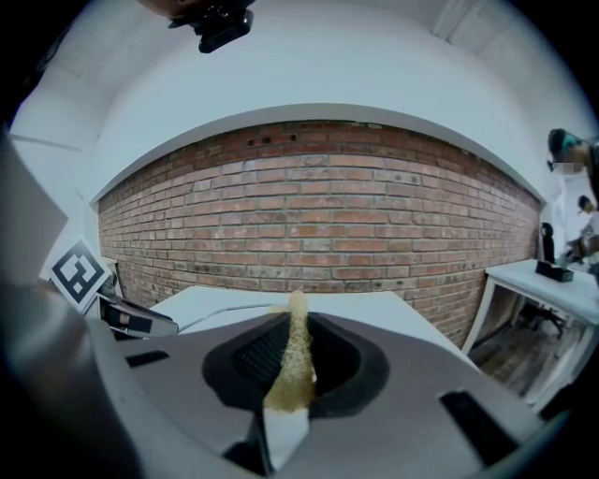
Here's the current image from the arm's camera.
1. Checking: how far is the point at 233,213 from my camera right now?
(A) 33 centimeters
(B) 58 centimeters
B
2. What's the camera depth reading for the point at 397,294?
(A) 55 centimeters
(B) 35 centimeters
(C) 22 centimeters
(D) 87 centimeters
A
3. What depth would a depth sensor at the camera report for the point at 416,134?
(A) 47 centimeters
(B) 12 centimeters
(C) 18 centimeters
(D) 29 centimeters
A
4. distance from the point at 395,165 to the point at 416,134?
(A) 12 centimeters
(B) 107 centimeters
(C) 24 centimeters
(D) 51 centimeters
C
